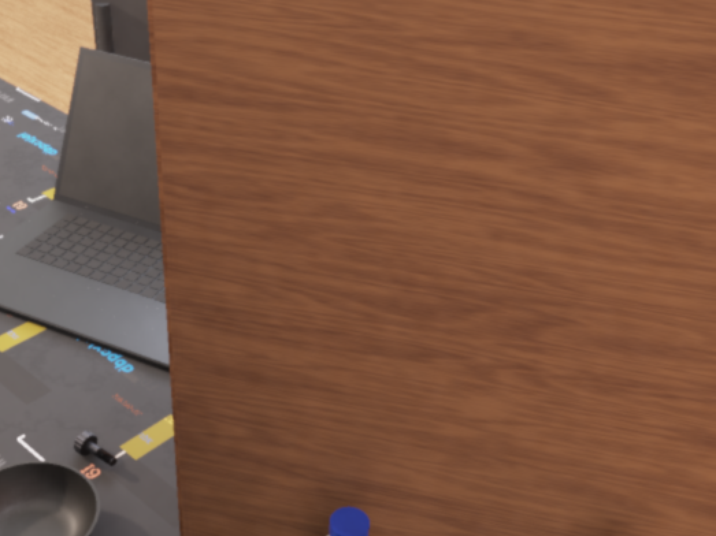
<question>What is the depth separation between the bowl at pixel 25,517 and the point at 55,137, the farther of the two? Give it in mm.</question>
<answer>634 mm</answer>
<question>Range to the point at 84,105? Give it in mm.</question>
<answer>1315 mm</answer>
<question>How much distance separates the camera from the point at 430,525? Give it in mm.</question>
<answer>750 mm</answer>
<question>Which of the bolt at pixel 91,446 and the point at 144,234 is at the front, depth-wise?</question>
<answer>the bolt at pixel 91,446</answer>
